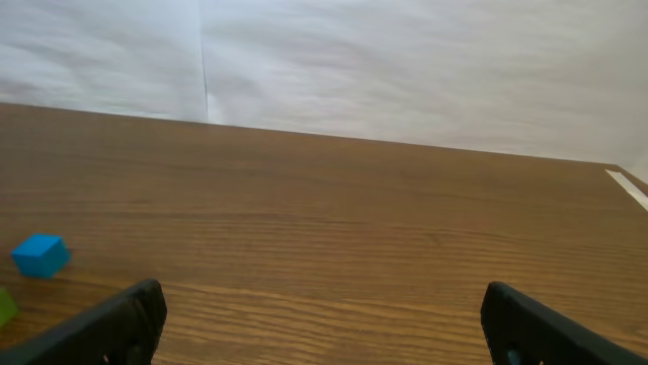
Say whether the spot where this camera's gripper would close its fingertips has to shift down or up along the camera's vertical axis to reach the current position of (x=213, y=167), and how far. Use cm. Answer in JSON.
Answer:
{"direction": "up", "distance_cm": 5.8}

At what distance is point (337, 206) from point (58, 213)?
0.331 m

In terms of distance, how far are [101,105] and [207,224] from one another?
0.430 metres

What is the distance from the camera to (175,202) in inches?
16.49

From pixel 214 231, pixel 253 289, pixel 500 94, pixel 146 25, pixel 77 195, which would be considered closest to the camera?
pixel 253 289

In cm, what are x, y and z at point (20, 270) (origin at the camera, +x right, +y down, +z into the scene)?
(-27.8, 7.7, 30.3)

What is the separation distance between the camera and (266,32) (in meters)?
0.549

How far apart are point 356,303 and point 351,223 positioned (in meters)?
0.121

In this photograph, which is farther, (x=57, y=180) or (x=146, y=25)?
(x=146, y=25)

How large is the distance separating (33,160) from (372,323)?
0.513m

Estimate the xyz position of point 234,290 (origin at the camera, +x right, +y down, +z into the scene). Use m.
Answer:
(-0.082, 0.097, 0.308)

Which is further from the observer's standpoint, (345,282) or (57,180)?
(57,180)

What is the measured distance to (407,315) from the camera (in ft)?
0.987

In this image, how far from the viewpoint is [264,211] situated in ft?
1.375

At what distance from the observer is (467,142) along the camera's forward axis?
640mm

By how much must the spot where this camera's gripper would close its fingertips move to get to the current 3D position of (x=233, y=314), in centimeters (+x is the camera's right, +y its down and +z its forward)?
(-7.7, 8.1, 18.6)

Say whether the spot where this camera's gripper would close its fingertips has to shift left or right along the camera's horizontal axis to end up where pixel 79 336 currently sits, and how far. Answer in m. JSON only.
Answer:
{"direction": "left", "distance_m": 0.050}

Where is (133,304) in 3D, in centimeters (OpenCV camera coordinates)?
(-4.7, 3.0, 8.2)

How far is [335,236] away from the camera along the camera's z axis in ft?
1.273

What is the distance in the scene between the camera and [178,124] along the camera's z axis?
62.5 cm

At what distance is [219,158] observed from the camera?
1.722 ft

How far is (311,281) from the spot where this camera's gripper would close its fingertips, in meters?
0.236

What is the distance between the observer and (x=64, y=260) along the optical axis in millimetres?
314

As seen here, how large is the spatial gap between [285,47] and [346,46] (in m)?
0.104

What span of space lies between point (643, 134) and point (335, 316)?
2.344 ft

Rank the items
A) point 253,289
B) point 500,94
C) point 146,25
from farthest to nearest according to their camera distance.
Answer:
point 500,94
point 146,25
point 253,289
